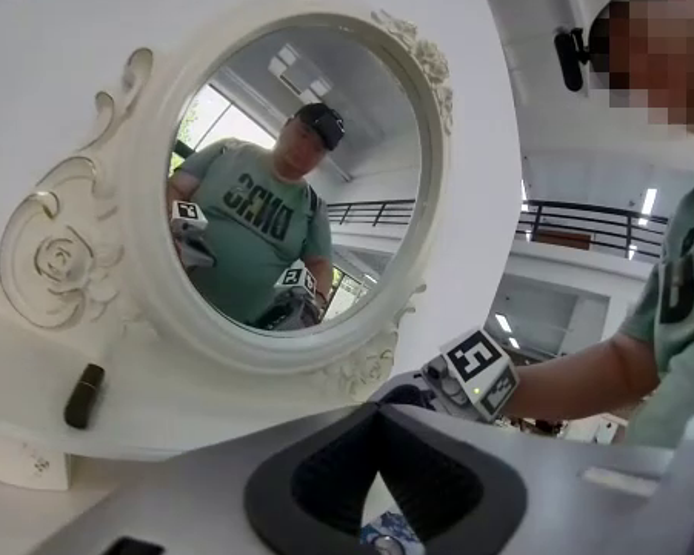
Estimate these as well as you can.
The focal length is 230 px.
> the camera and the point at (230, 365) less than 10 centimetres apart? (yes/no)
no
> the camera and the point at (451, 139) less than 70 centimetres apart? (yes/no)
yes
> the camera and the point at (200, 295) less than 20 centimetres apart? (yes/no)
no
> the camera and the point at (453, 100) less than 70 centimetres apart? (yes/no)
yes
